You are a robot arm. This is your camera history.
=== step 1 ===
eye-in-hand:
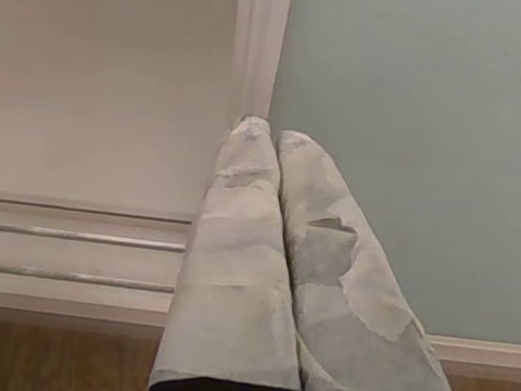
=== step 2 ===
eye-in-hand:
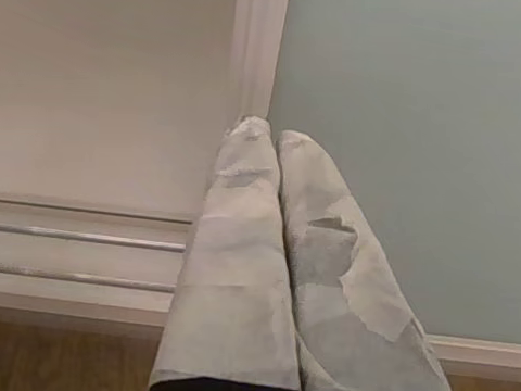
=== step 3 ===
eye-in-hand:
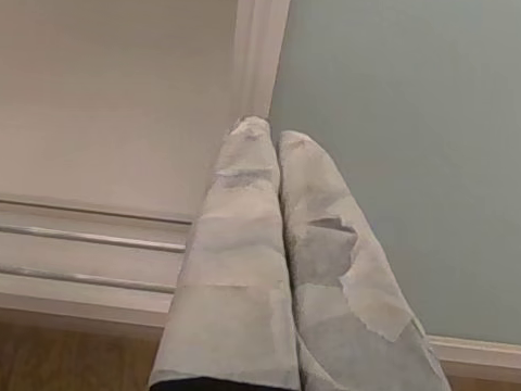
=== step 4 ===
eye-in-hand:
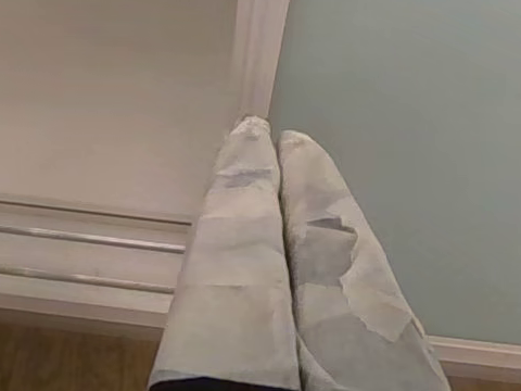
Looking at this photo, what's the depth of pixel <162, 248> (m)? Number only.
0.680
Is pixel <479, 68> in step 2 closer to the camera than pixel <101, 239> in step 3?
Yes
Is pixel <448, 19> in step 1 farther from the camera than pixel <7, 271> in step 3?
No
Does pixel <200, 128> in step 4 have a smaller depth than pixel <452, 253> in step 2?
No
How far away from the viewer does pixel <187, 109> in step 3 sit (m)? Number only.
0.738
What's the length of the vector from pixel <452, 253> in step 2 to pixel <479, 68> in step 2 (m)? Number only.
0.202
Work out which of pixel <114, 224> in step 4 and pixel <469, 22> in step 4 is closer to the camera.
pixel <469, 22> in step 4
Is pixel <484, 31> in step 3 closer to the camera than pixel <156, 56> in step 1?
Yes
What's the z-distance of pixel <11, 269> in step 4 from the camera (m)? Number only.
0.658
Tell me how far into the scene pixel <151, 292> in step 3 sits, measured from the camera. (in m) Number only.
0.660
